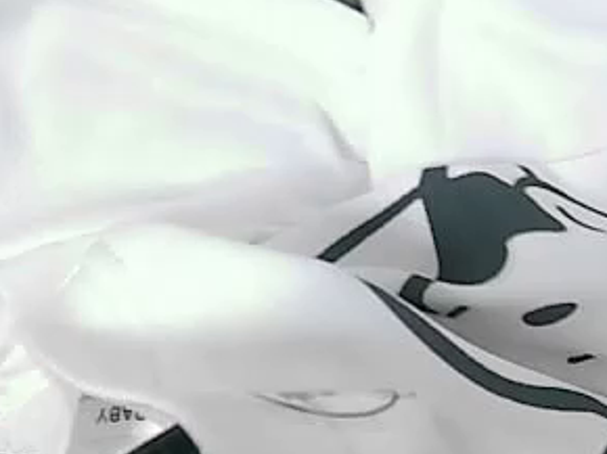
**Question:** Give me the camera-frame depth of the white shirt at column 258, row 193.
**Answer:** Close to 20.0 centimetres.

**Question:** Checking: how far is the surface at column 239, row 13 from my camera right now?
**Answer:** I'd say 20.2 centimetres.

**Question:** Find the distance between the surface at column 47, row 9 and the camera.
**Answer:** About 20.0 centimetres.

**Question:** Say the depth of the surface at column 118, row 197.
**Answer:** Around 20.1 centimetres.

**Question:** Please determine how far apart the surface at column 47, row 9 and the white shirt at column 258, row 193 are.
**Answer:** Somewhere around 5.8 centimetres.

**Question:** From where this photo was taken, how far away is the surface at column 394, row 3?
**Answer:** It's about 19.7 centimetres away.

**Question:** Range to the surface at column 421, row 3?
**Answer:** It's 19.5 centimetres away.

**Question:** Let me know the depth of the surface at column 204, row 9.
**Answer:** Its depth is about 20.2 centimetres.

